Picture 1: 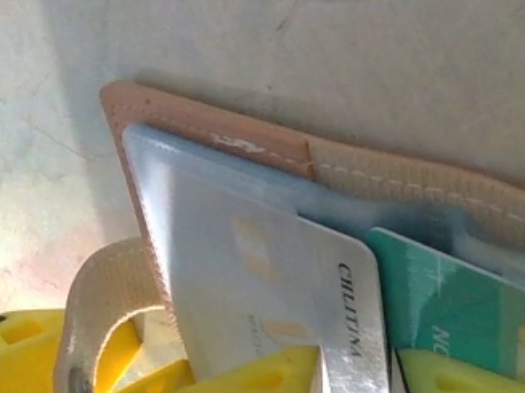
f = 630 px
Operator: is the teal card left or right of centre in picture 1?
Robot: right
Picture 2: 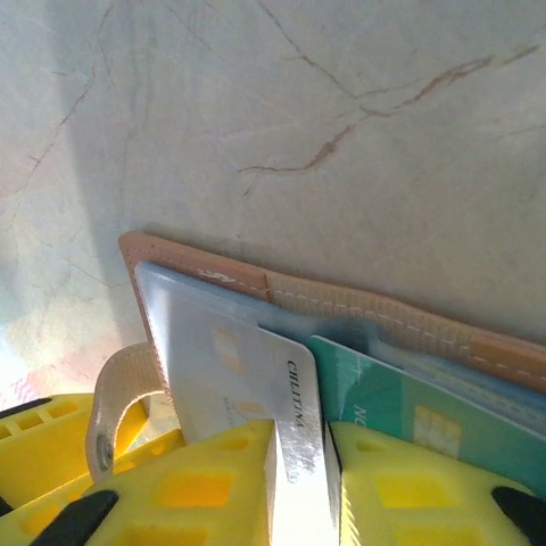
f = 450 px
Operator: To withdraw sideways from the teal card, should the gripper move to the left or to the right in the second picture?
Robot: left
